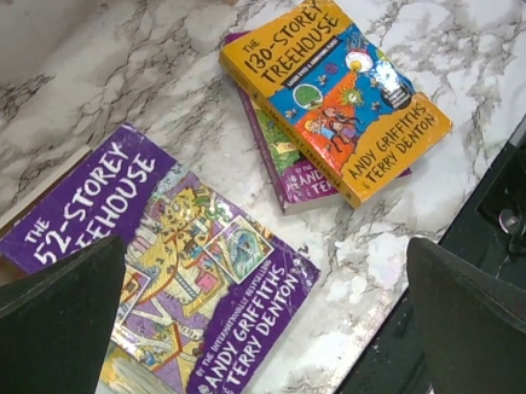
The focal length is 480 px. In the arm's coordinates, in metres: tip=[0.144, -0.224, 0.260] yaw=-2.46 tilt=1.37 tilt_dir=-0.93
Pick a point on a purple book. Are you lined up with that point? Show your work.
Purple book: at (214, 288)
Where the gripper would land if lowered vertically: (212, 353)
Error right in the picture ≈ -0.001 m
Error up in the picture ≈ 0.046 m
Picture right, in the arm's axes = (cos(yaw), sin(yaw)) = (cos(-2.46), sin(-2.46)) = (-0.777, -0.630)
Picture up, in the arm's axes = (-sin(yaw), cos(yaw)) = (0.630, -0.777)
Move = error right × picture right + error up × picture up = -0.001 × (-0.777, -0.630) + 0.046 × (0.630, -0.777) = (0.030, -0.035) m
New position = tip + move = (0.144, -0.224) + (0.030, -0.035) = (0.174, -0.259) m
Length of the move = √(0.030² + (-0.035)²) = 0.046 m
Lined up (within 0.02 m)? 0.046 ≥ 0.02, so no
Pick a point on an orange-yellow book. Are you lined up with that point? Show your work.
Orange-yellow book: at (353, 115)
Where the gripper would land if lowered vertically: (212, 353)
Error right in the picture ≈ 0.115 m
Error up in the picture ≈ 0.217 m
Picture right, in the arm's axes = (cos(yaw), sin(yaw)) = (cos(-2.46), sin(-2.46)) = (-0.777, -0.630)
Picture up, in the arm's axes = (-sin(yaw), cos(yaw)) = (0.630, -0.777)
Move = error right × picture right + error up × picture up = 0.115 × (-0.777, -0.630) + 0.217 × (0.630, -0.777) = (0.047, -0.241) m
New position = tip + move = (0.144, -0.224) + (0.047, -0.241) = (0.191, -0.465) m
Length of the move = √(0.047² + (-0.241)²) = 0.246 m
Lined up (within 0.02 m)? 0.246 ≥ 0.02, so no
